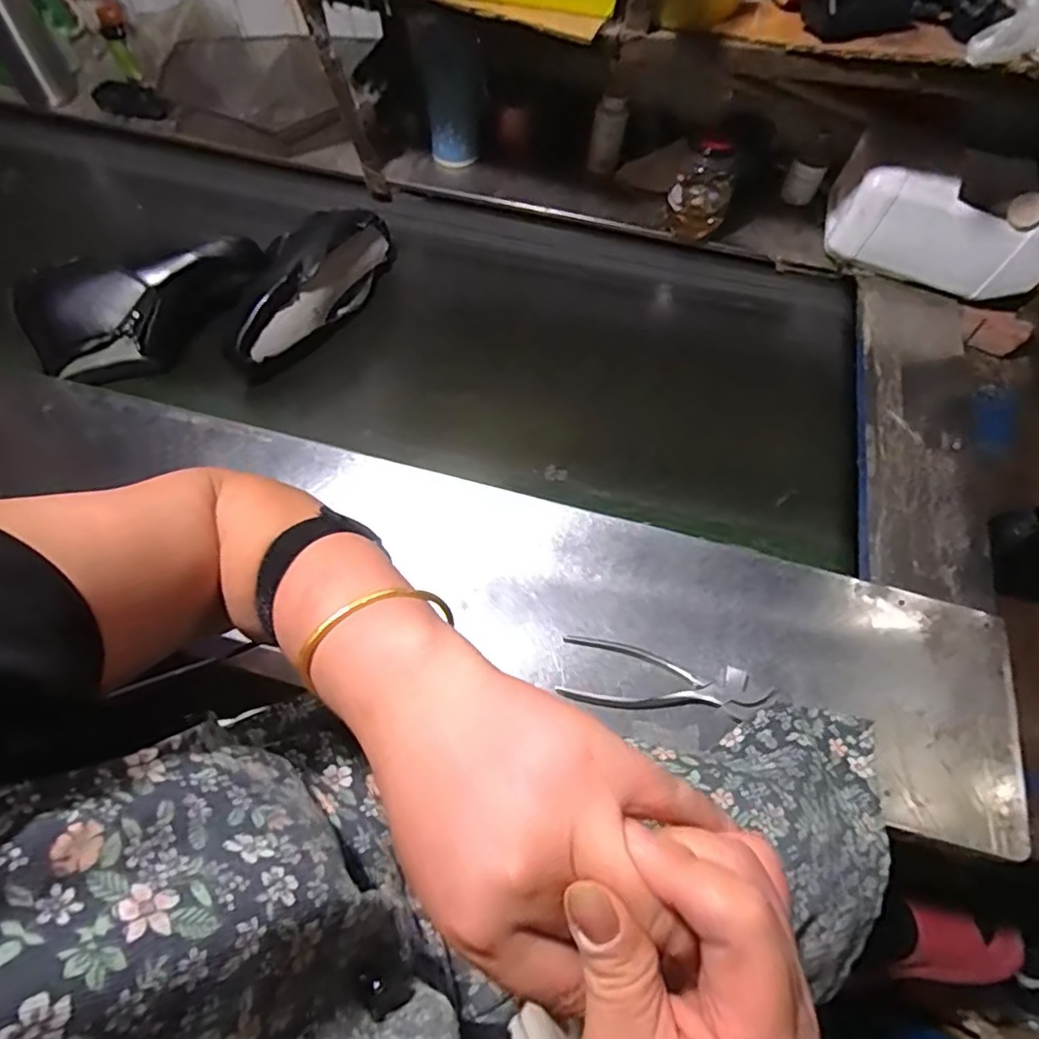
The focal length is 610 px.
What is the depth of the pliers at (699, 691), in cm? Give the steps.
Opposite edges: (563, 641), (750, 679)
Actual size parallel to the image plane ≈ 17.6 cm
Size in pixels = √((750 − 563)² + (679 − 641)²) = 191 px
Depth = focal length × actual size / size in pixels = 610 × 17.6 / 191 = 56.2 cm
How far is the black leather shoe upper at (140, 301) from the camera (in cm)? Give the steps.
Opposite edges: (12, 303), (266, 264)
Actual size parallel to the image plane ≈ 31.4 cm
Size in pixels = √((266 − 12)² + (303 − 264)²) = 257 px
Depth = focal length × actual size / size in pixels = 610 × 31.4 / 257 = 74.5 cm
